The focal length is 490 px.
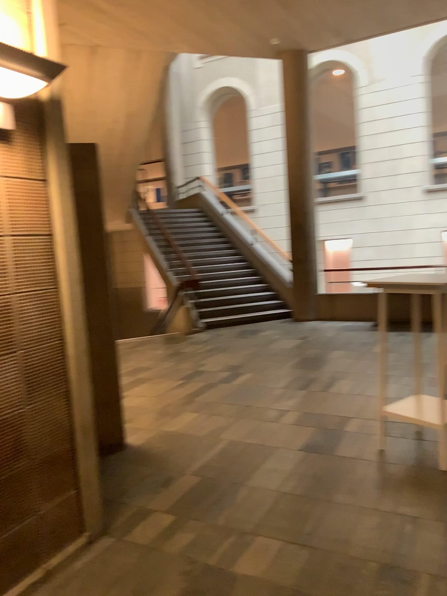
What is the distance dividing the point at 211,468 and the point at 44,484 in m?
1.27

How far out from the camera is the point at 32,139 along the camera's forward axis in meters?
2.26

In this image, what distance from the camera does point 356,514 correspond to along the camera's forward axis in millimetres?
2623

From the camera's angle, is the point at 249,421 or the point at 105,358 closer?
the point at 105,358

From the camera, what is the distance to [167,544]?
246 cm

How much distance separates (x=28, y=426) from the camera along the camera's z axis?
2215 mm

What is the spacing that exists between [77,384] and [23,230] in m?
0.78

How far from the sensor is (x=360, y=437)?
3615 millimetres

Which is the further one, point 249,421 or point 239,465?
point 249,421

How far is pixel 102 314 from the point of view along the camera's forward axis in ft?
12.0

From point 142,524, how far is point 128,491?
1.29 feet

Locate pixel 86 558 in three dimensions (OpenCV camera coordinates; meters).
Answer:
(-0.67, 1.27, 2.40)

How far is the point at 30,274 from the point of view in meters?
2.24

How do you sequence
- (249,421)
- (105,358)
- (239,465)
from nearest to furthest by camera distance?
(239,465), (105,358), (249,421)

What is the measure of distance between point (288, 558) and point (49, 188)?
2.06 m

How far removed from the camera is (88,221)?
345 centimetres

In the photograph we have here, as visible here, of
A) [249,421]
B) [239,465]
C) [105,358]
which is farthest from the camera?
[249,421]

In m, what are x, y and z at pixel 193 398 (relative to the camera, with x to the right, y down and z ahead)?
(-0.30, 0.99, 4.82)

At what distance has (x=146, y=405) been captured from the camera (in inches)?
185

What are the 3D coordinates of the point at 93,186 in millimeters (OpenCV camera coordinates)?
(-944, -791, 3555)

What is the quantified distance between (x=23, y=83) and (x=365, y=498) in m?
2.66

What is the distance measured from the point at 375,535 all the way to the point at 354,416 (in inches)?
64.9
